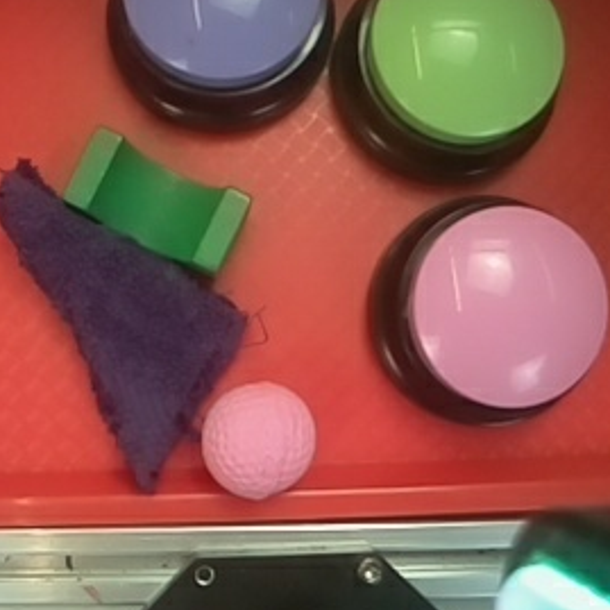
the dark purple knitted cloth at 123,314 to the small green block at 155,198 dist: 4 cm.
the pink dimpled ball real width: 4 cm.
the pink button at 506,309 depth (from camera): 26 cm.
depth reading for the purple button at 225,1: 26 cm.
